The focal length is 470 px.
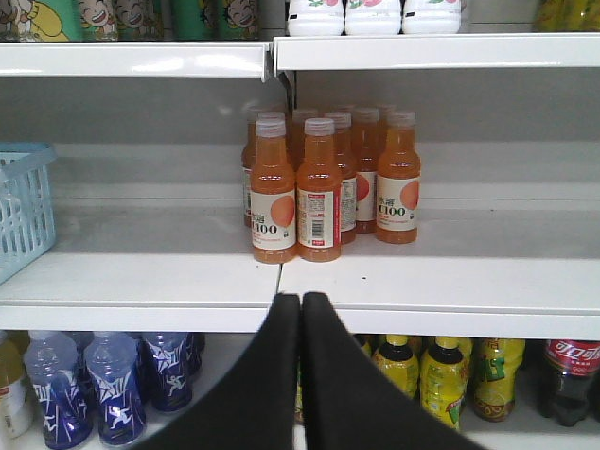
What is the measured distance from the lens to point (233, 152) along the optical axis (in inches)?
33.26

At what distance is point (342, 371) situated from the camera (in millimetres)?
82

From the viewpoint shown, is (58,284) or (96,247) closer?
(58,284)

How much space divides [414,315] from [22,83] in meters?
0.758

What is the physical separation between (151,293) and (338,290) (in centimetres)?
23.2

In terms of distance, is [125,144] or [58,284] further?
[125,144]

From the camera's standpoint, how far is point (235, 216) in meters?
0.827

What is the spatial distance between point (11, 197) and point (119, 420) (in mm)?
359

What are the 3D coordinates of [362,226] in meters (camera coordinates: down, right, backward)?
(0.002, 0.100, -0.747)

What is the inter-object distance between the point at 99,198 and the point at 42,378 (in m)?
0.335

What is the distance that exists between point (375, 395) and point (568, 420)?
84.2cm

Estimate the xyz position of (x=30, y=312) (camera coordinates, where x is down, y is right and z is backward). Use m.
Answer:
(0.104, -0.320, -0.565)

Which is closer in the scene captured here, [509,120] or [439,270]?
[439,270]

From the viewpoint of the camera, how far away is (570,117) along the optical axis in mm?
791

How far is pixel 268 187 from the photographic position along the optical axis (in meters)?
0.618

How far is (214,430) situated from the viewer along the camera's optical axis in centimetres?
6.3

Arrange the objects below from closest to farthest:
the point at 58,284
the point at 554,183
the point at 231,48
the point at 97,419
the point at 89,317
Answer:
the point at 231,48, the point at 89,317, the point at 58,284, the point at 97,419, the point at 554,183

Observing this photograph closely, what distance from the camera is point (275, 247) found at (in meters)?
0.648

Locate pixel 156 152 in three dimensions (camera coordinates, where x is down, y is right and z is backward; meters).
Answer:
(-0.132, -0.261, -0.850)

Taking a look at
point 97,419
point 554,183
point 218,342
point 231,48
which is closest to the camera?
point 231,48

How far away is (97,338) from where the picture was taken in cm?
69.1

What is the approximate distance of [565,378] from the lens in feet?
2.398

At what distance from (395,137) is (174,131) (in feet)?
1.309
